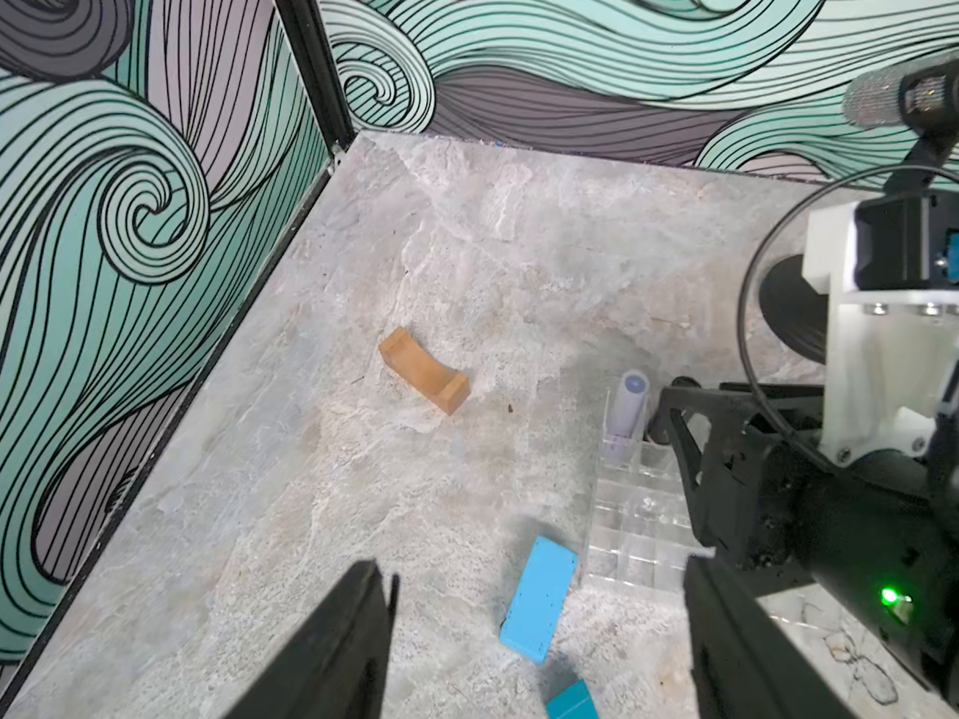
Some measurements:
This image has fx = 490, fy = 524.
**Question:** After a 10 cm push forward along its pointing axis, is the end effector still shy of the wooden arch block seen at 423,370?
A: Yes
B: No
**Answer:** A

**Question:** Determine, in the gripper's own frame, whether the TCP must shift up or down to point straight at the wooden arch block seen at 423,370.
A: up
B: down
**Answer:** B

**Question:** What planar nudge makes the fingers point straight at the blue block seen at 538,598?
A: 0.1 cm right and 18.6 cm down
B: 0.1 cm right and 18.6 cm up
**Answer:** A

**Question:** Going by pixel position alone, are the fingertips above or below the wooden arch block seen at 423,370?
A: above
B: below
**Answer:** B

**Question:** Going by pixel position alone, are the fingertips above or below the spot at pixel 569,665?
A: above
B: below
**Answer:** A

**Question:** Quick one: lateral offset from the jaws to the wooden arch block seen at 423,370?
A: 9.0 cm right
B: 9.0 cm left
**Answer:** B

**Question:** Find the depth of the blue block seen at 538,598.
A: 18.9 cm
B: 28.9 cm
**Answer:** B

